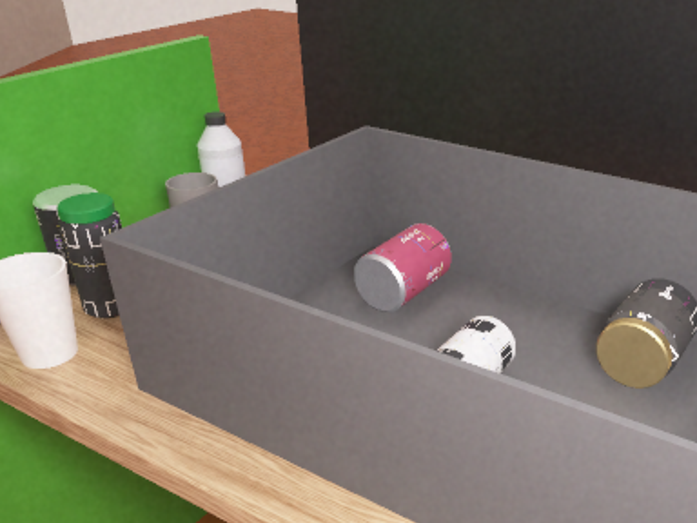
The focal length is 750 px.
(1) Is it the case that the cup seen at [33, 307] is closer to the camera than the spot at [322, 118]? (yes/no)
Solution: Yes.
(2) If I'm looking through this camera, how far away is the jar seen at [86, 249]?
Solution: 87.1 centimeters.
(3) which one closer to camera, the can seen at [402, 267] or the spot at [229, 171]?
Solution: I'd say the can seen at [402, 267].
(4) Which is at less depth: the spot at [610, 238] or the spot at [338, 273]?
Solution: Going with the spot at [610, 238].
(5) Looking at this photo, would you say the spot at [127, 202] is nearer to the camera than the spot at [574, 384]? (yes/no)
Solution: No.
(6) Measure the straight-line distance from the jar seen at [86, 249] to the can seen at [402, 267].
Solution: The distance is about 35.0 centimeters.
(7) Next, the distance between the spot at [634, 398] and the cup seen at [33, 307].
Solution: My estimate is 60.9 centimeters.
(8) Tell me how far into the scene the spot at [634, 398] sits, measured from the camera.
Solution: The spot at [634, 398] sits about 71.0 centimeters away.
